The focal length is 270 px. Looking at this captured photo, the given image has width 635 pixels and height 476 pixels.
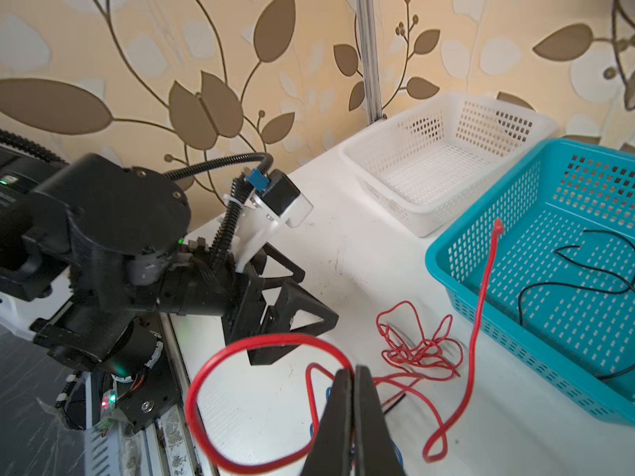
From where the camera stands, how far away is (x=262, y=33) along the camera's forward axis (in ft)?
1.960

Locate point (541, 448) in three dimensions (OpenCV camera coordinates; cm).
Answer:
(23.2, 20.4, 25.4)

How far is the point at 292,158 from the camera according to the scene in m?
0.791

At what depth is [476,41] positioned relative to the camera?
0.482 m

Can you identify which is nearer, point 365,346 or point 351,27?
point 365,346

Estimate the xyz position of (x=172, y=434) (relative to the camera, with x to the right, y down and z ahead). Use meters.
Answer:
(-0.183, 0.234, 0.372)

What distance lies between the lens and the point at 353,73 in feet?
2.484

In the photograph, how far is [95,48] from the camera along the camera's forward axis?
49.0 cm

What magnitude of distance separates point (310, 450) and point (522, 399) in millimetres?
346

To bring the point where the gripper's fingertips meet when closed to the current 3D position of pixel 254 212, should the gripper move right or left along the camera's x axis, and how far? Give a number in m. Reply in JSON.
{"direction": "left", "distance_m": 0.071}

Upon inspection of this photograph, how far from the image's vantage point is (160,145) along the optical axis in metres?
0.606

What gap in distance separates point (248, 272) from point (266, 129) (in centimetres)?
54.2

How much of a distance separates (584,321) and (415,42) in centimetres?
59.6

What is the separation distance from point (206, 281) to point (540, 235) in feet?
1.623

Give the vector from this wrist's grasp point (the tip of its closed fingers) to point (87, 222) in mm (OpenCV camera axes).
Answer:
(-144, -58, 76)

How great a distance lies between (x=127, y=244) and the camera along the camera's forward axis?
18.1cm

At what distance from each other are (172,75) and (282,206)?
1.550ft

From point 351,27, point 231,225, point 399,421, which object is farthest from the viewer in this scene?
point 351,27

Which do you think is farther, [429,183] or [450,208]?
[429,183]

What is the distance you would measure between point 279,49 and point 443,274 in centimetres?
60.9

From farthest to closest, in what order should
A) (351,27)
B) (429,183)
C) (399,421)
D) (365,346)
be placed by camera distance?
(351,27) > (429,183) > (365,346) > (399,421)

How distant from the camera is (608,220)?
37.4cm

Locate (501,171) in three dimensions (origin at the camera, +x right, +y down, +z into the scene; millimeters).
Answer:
(305, -103, 406)

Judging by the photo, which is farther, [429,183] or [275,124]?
[275,124]

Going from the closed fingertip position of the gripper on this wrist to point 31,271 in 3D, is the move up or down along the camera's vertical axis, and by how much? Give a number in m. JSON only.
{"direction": "up", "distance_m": 0.029}

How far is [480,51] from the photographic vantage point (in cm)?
48.6

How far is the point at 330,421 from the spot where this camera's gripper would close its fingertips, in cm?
2.5
